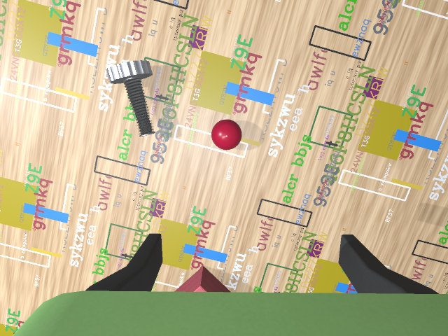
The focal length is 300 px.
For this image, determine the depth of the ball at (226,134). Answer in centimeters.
That's 27.1 cm.
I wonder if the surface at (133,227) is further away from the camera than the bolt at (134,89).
yep
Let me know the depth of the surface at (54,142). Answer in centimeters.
Somewhere near 30.3 cm.
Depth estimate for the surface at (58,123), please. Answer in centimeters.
Maybe 29.9 cm.
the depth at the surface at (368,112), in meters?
0.295 m from the camera.
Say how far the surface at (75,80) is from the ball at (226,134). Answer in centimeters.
Approximately 15.6 cm.
